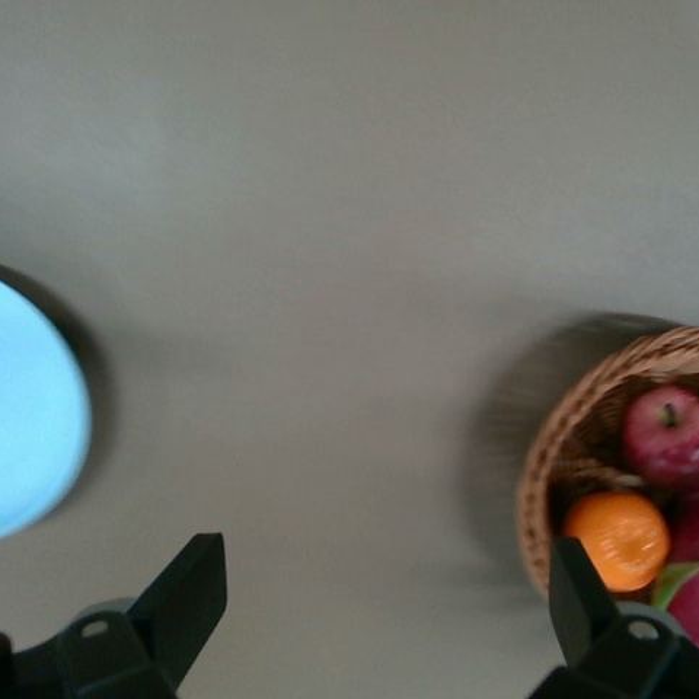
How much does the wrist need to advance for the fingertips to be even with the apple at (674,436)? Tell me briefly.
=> Still 21.7 centimetres.
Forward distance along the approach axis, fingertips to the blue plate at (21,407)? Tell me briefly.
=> Around 22.4 centimetres forward.
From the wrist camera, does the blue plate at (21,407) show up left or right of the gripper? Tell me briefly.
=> Should be left.
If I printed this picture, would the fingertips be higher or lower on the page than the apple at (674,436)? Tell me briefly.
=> In the picture, the fingertips appear lower than the apple at (674,436).
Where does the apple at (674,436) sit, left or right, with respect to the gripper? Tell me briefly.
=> Going by the photo, right.
